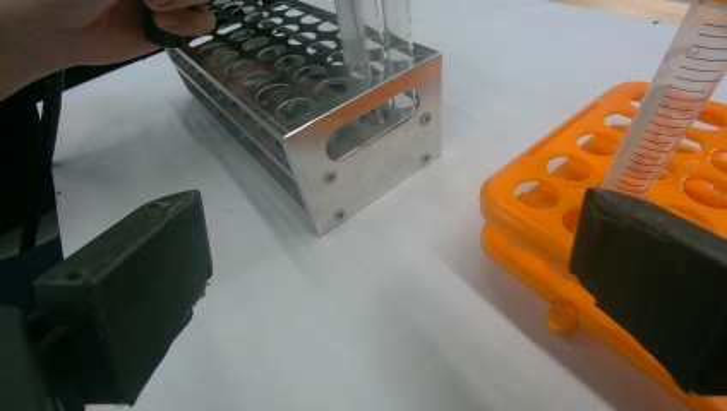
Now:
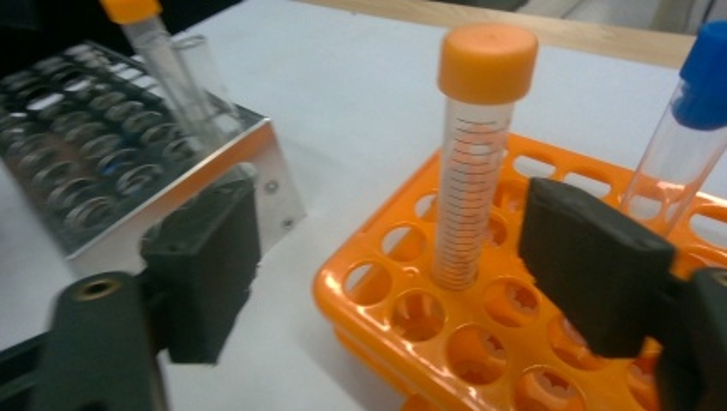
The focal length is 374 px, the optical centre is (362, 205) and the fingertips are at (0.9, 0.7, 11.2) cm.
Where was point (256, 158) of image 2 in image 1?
[423, 87]
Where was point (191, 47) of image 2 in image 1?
out of view
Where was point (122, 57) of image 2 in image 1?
[283, 1]
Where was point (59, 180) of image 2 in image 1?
[260, 84]
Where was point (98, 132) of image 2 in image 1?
[283, 53]
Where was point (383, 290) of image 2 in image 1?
[550, 201]
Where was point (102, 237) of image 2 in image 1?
[307, 125]
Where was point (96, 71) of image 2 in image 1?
[264, 9]
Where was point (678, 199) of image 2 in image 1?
out of view
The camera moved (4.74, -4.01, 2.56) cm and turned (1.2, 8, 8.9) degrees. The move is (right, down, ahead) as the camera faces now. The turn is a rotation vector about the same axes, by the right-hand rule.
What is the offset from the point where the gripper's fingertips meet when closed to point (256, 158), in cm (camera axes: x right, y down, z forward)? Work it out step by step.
In image 1: (423, 87)
Lens distortion: small
Corrected for the turn = (423, 87) rotated by (-1.2, -8, -8.9) degrees = (352, 93)
Disparity in x = 352 - 256 = 96 px
Pixels from centre = 352 - 362 = -10 px
Depth = (focal length · move right - pixels from centre · move ahead) / disparity = (374 · 4.74 - (-10) · 2.56) / 96 = (1772.76 - (-25.6)) / 96 = 1798.36 / 96 = 18.7 cm
Right of the camera = (x - centre x) · depth / focal length = (256 - 362) · 18.7 / 374 = -5.3 cm
Down from the camera = (y - centre y) · depth / focal length = (158 - 205) · 18.7 / 374 = -2.4 cm
Offset = (right, down, depth) - fingertips = (-5.3, -2.4, 18.7) - (0.9, 0.7, 11.2) = (-6.2, -3.1, 7.5) cm
If I closed now, would that point be between the fingertips? no
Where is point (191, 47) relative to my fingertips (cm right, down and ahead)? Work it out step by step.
In image 1: out of view, so can't triangulate
Depth ≈ 15.9 cm
Right of the camera ≈ -7.4 cm
Down from the camera ≈ -6.8 cm
Offset = (right, down, depth) - fingertips = (-7.4, -6.8, 15.9) - (0.9, 0.7, 11.2) = (-8.3, -7.5, 4.7) cm
If I closed now, would that point be between the fingertips? no
